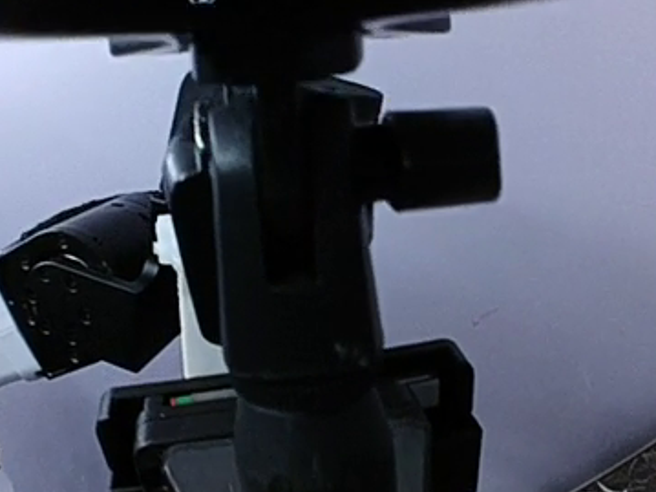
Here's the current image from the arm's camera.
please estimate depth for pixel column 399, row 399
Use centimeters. Approx. 14.7 cm
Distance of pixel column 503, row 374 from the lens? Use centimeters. Approx. 60.8 cm
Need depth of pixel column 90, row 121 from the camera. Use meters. Approx. 0.503 m
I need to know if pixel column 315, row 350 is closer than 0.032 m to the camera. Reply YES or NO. NO
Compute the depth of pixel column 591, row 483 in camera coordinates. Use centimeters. Approx. 64.8 cm
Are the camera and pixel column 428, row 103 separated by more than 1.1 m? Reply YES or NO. NO
